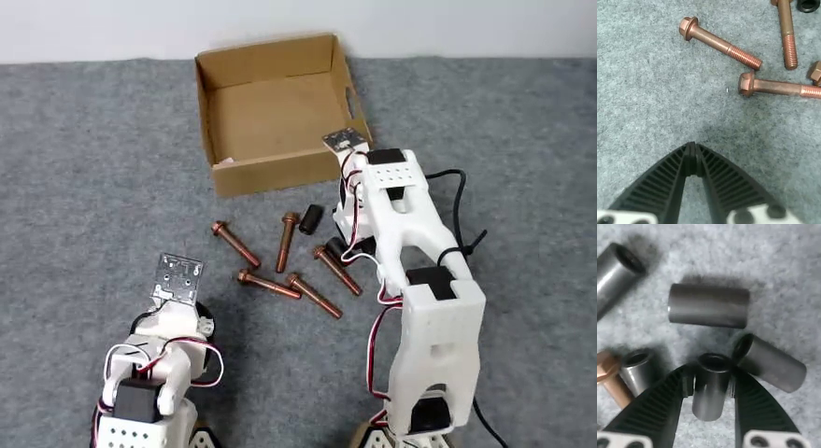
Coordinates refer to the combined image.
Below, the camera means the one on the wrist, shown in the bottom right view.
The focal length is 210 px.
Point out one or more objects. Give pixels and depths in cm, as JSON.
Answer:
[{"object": "bolt", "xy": [603, 369], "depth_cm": 10.5}, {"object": "dark metal sleeve", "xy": [709, 399], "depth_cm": 10.7}]

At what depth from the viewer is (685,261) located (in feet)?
0.32

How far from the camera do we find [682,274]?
9.9cm

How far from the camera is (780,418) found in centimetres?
8.5

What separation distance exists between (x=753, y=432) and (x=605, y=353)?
3.26 inches

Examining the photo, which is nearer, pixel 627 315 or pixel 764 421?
pixel 764 421

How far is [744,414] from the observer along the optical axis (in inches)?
3.49

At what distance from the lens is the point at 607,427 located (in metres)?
0.08

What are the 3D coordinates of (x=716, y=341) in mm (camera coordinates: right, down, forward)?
(4, 3, 114)

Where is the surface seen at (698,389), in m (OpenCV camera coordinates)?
(-0.005, 0.028, 0.109)

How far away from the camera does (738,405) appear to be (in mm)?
94

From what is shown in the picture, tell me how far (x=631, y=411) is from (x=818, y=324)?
0.323 feet

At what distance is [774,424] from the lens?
83 mm

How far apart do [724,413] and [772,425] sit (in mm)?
58

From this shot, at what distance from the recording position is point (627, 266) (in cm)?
8.4

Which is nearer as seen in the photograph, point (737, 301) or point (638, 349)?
point (737, 301)
